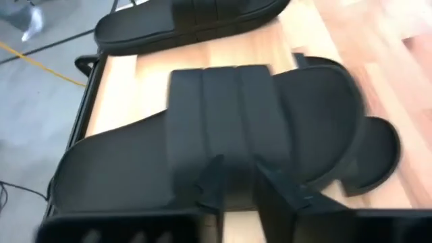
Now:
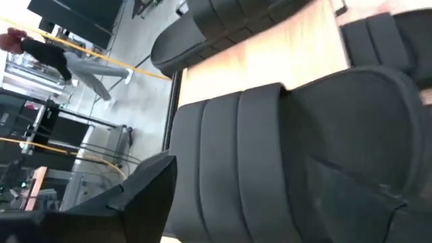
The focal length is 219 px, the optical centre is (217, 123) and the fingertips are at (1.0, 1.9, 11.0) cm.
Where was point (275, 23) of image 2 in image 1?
[238, 34]
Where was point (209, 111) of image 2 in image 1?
[209, 79]
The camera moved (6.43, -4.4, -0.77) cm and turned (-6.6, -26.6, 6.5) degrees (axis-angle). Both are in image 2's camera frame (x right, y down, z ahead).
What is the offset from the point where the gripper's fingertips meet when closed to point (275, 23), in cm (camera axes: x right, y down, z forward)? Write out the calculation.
In image 1: (238, 34)
Lens distortion: small
Corrected for the turn = (238, 34) rotated by (6.6, 26.6, -6.5) degrees = (344, -24)
Parallax in x = 344 − 275 = 69 px
Pixels from centre = 344 − 217 = 127 px
Depth = (focal length × move right − pixels from centre × move ahead) ÷ parallax = (219 × 6.43 − 127 × (-0.77)) ÷ 69 = (1408.17 − (-97.79)) ÷ 69 = 1505.96 ÷ 69 = 21.8 cm
Right of the camera = (x − centre x) × depth ÷ focal length = (275 − 217) × 21.8 ÷ 219 = 5.8 cm
Down from the camera = (y − centre y) × depth ÷ focal length = (23 − 123) × 21.8 ÷ 219 = -10.0 cm
Offset = (right, down, depth) − fingertips = (5.8, -10.0, 21.8) − (1.0, 1.9, 11.0) = (4.8, -11.9, 10.8) cm
Between the fingers? no
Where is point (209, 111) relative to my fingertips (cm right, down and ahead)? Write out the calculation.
In image 1: (209, 79)
Lens distortion: small
Corrected for the turn = (209, 79) rotated by (6.6, 26.6, -6.5) degrees = (311, 41)
Parallax in x = 311 − 209 = 102 px
Pixels from centre = 311 − 217 = 94 px
Depth = (focal length × move right − pixels from centre × move ahead) ÷ parallax = (219 × 6.43 − 94 × (-0.77)) ÷ 102 = (1408.17 − (-72.38)) ÷ 102 = 1480.55 ÷ 102 = 14.5 cm
Right of the camera = (x − centre x) × depth ÷ focal length = (209 − 217) × 14.5 ÷ 219 = -0.5 cm
Down from the camera = (y − centre y) × depth ÷ focal length = (111 − 123) × 14.5 ÷ 219 = -0.8 cm
Offset = (right, down, depth) − fingertips = (-0.5, -0.8, 14.5) − (1.0, 1.9, 11.0) = (-1.5, -2.7, 3.5) cm
Between the fingers? no
